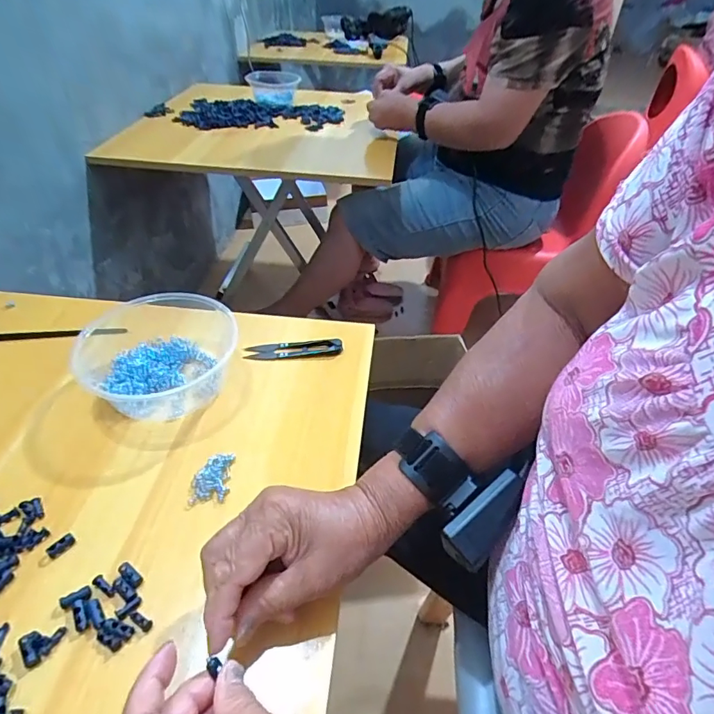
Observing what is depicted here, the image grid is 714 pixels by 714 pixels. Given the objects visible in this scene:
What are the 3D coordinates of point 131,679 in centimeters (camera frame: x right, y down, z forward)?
(-13.7, 19.6, 28.5)

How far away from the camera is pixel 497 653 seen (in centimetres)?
30.7

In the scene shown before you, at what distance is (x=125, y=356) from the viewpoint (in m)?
0.464

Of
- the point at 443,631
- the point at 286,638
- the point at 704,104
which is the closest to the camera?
the point at 704,104

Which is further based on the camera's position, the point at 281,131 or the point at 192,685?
the point at 281,131

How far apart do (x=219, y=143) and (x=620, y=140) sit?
0.876 m

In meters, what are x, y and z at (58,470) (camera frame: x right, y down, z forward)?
(-0.247, 0.094, 0.388)

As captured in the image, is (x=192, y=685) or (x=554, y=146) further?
(x=554, y=146)

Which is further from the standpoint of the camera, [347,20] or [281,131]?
[347,20]

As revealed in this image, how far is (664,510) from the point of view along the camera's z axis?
190mm

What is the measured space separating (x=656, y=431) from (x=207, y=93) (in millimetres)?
1315

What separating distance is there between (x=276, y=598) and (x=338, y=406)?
0.198 metres

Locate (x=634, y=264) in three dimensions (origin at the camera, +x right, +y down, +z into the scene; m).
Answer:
(0.150, -0.050, 0.254)

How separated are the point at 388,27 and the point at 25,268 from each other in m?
1.880

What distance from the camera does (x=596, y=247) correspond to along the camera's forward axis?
281 millimetres

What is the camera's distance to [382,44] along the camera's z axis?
1789 mm

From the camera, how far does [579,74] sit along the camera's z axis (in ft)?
2.780

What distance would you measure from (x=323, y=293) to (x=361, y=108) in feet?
1.641

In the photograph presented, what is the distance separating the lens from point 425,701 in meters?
0.694

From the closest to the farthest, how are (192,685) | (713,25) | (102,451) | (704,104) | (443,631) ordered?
(704,104), (192,685), (102,451), (443,631), (713,25)

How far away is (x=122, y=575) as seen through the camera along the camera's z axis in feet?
1.071

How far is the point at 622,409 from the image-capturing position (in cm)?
21.1

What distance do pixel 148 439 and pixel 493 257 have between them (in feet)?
2.880
